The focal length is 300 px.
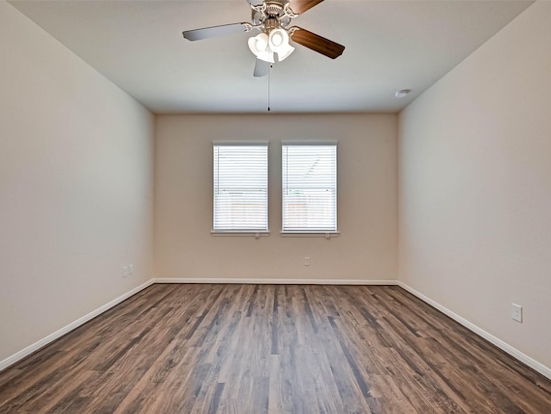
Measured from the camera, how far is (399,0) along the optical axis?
7.19 feet

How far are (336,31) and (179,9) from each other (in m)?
1.29

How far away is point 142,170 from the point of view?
14.3ft

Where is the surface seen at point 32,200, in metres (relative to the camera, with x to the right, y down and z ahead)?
(-1.97, -0.05, 2.39)

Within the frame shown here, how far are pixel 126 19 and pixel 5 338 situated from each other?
2602mm

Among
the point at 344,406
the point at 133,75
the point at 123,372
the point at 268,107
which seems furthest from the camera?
the point at 268,107

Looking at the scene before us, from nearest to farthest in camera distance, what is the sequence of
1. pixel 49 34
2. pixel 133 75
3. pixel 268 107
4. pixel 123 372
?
pixel 123 372 < pixel 49 34 < pixel 133 75 < pixel 268 107

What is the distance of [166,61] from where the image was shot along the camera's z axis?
306 centimetres

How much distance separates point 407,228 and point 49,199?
14.2 ft

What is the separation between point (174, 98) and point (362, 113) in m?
2.83

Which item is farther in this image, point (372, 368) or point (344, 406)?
point (372, 368)

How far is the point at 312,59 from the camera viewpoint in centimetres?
302

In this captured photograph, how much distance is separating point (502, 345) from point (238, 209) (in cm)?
354

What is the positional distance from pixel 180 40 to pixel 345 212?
10.6 ft

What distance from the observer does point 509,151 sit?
2.46 metres

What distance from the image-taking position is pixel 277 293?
4176 mm

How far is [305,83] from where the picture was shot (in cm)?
360

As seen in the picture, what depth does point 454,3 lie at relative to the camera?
2224mm

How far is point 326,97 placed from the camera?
4.03 meters

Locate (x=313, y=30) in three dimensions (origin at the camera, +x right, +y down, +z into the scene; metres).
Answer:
(0.32, -1.51, 2.56)

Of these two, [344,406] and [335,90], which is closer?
[344,406]

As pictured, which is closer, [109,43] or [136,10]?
[136,10]

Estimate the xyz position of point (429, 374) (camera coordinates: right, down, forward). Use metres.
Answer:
(1.08, 1.18, 2.09)
